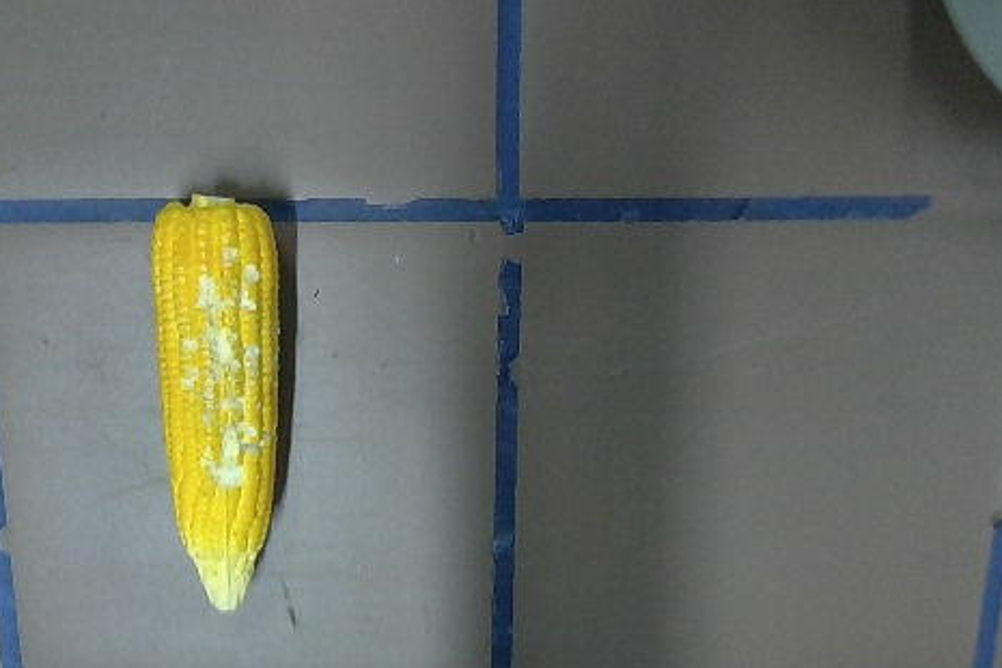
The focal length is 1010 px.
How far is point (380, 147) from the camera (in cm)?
43.4
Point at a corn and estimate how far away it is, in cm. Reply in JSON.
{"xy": [214, 246], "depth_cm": 39.5}
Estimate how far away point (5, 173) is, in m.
0.435
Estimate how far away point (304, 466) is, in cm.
47.4
